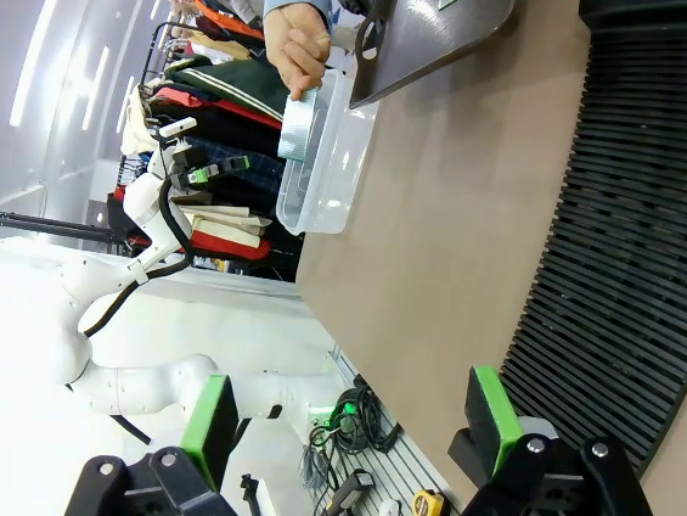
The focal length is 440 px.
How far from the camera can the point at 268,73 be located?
1.809 m

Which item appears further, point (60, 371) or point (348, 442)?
point (348, 442)

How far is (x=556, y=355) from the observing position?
345 millimetres

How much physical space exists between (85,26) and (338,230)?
4.279 meters

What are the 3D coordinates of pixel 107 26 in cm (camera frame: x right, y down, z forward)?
(-276.4, -270.7, 410.1)

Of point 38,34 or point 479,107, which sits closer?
point 479,107

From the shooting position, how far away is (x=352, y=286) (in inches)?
31.37

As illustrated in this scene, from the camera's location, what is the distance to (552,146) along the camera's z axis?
407mm

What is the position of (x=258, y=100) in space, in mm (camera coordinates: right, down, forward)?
(-368, -680, 1788)

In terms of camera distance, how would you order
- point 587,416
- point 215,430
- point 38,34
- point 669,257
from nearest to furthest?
point 215,430 → point 669,257 → point 587,416 → point 38,34

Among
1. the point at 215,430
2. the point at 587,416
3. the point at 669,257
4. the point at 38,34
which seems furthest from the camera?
the point at 38,34

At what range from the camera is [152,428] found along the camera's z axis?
1914mm

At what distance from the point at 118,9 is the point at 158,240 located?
16.541 feet

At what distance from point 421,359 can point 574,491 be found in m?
0.489

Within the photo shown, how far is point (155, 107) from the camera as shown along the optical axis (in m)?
1.810

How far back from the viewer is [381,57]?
663 millimetres

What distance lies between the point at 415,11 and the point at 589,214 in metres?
0.437

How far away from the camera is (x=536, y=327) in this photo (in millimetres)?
372

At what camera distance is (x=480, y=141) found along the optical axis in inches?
20.49

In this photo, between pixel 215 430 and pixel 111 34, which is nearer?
pixel 215 430

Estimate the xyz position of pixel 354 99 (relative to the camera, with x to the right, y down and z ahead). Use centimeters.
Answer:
(1.8, -26.4, 69.7)

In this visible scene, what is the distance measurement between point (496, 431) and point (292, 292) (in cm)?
235.7

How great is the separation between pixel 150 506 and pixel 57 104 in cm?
460.9
